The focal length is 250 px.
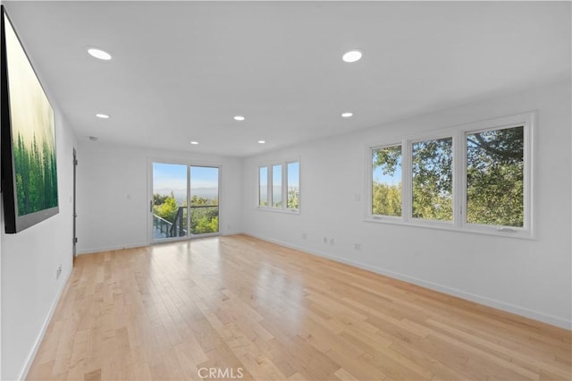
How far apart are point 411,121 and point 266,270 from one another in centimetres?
329

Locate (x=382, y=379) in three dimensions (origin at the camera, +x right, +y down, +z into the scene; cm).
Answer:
(70, 136, 177)

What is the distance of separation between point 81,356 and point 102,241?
4.31 m

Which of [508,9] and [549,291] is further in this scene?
[549,291]

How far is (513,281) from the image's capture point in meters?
2.76

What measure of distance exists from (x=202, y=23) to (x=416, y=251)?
373 cm

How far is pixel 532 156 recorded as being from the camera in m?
2.66

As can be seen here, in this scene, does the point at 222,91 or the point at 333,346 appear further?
the point at 222,91

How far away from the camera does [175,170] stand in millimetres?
6633

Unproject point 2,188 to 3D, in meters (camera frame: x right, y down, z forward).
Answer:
(-1.56, -0.01, 1.35)

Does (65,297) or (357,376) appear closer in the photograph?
(357,376)

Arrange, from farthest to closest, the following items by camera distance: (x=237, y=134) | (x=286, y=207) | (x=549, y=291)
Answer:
(x=286, y=207)
(x=237, y=134)
(x=549, y=291)

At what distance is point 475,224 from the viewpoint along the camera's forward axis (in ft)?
10.1

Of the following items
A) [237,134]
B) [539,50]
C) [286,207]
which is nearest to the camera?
[539,50]

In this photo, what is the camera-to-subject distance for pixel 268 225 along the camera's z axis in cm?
668

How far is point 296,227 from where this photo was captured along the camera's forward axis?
5766 millimetres

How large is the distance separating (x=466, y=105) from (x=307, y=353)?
3.41 m

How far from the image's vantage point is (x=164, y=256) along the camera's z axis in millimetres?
5066

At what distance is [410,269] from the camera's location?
11.9 ft

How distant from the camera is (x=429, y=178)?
141 inches

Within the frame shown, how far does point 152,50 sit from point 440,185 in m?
3.71

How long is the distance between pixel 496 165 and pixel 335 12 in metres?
2.79

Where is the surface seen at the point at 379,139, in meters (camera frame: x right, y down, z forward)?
(1.56, -0.84, 4.09)
